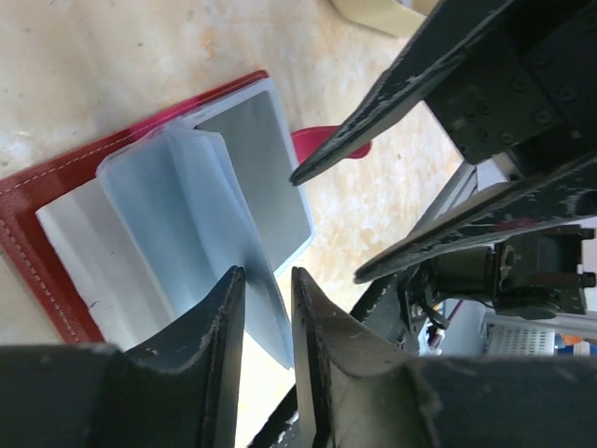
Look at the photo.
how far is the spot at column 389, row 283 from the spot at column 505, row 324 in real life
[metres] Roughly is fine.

Around 0.56m, point to point.

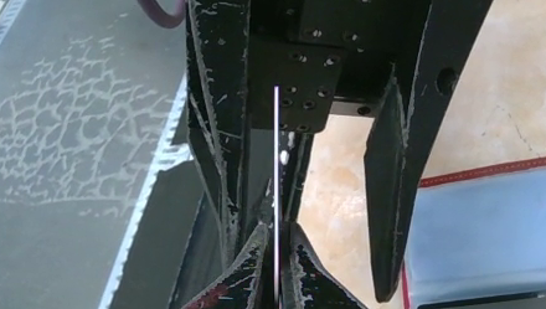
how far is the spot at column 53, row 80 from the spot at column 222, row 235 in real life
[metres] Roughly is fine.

Around 0.48m, point to point.

